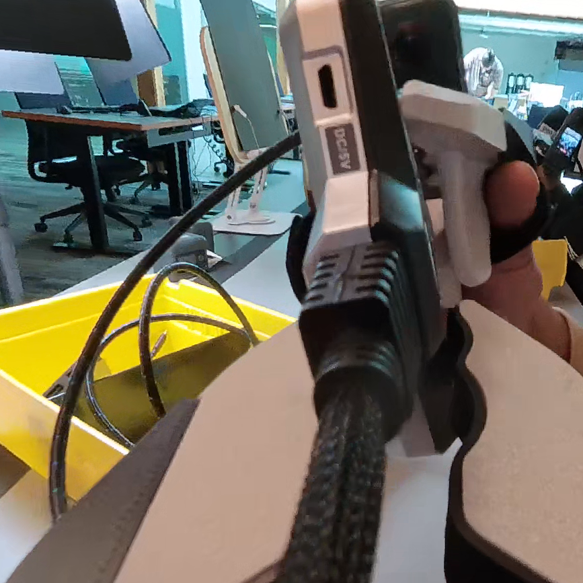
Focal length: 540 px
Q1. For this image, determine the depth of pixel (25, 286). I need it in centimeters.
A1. roughly 302.1 cm

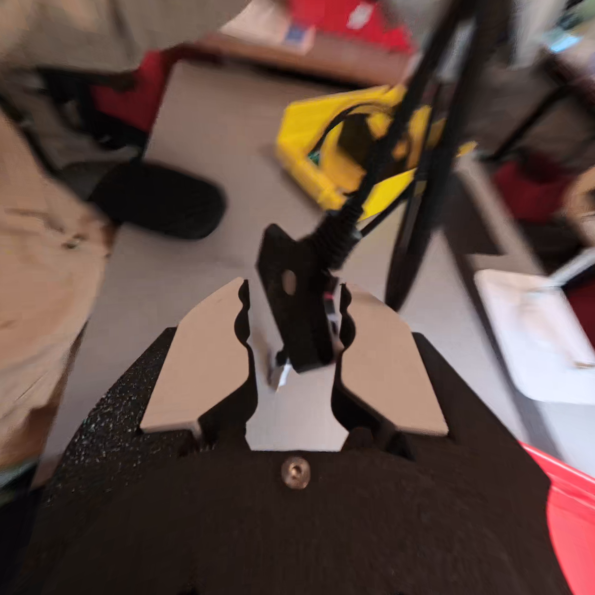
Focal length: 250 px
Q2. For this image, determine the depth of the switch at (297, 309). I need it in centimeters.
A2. roughly 14.3 cm

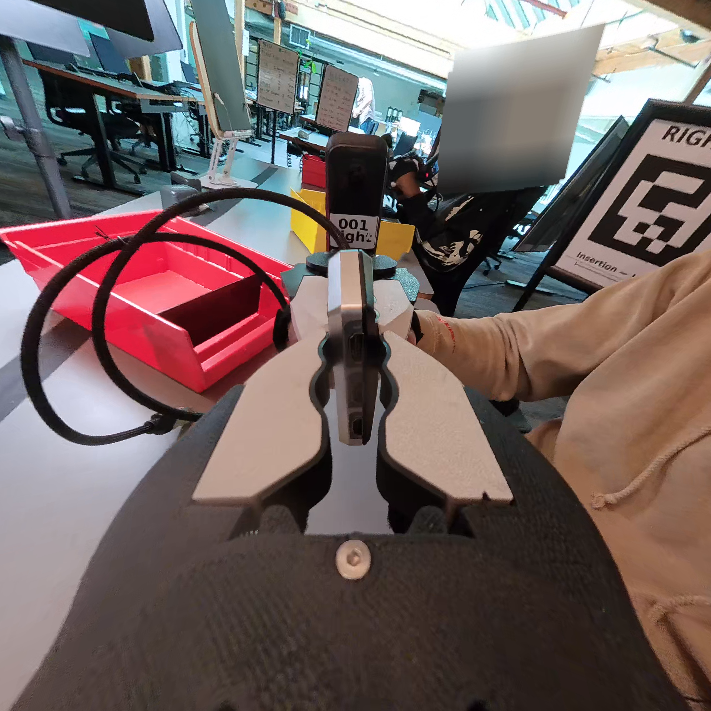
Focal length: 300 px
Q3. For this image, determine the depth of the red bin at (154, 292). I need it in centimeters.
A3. roughly 48.8 cm

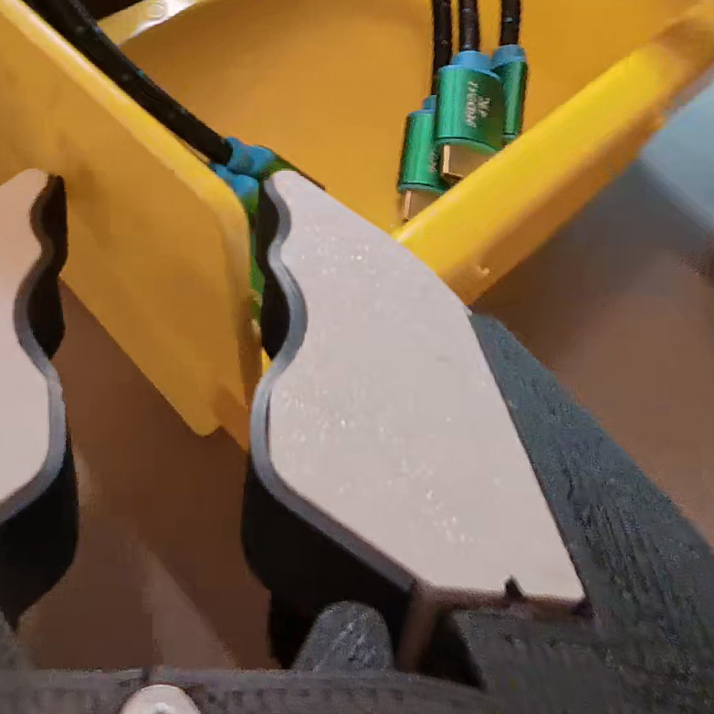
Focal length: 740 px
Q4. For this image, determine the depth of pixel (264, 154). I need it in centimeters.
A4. roughly 15.0 cm

